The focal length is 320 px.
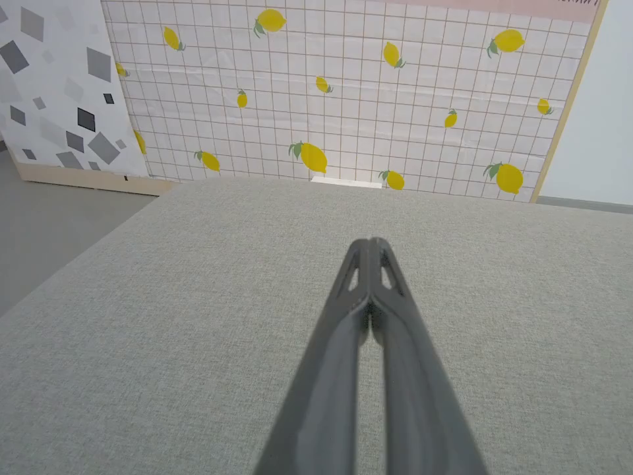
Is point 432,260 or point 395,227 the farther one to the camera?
point 395,227

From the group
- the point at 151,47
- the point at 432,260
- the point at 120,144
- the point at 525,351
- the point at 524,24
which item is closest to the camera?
the point at 525,351

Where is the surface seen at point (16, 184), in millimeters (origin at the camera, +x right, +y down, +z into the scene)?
(-1152, -205, 1336)

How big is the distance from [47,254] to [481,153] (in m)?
1.27

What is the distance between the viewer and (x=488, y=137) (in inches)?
33.33

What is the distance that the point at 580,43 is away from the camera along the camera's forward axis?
68.0 centimetres

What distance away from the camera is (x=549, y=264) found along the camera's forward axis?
31.1 cm

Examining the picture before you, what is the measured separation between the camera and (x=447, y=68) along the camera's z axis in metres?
0.78

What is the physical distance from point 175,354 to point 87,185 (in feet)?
4.24

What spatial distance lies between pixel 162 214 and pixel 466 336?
38.2cm

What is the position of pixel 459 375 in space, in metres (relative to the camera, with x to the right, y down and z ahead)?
(0.101, 0.098, 0.222)

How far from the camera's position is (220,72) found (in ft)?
3.03

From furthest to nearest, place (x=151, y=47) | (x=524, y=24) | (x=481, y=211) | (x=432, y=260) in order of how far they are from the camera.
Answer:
(x=151, y=47) > (x=524, y=24) > (x=481, y=211) > (x=432, y=260)

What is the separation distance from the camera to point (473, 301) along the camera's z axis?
27.4 cm

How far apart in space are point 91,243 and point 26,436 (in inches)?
37.35

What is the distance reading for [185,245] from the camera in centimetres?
37.1

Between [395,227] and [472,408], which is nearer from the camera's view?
[472,408]

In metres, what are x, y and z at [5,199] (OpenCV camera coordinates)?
(-1.115, -0.137, 1.248)

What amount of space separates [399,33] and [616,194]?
0.94m

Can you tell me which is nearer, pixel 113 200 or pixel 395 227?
pixel 395 227

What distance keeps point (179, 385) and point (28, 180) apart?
152.9 cm

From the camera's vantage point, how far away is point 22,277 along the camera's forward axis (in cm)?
91.7

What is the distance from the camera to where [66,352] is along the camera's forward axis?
0.869 ft
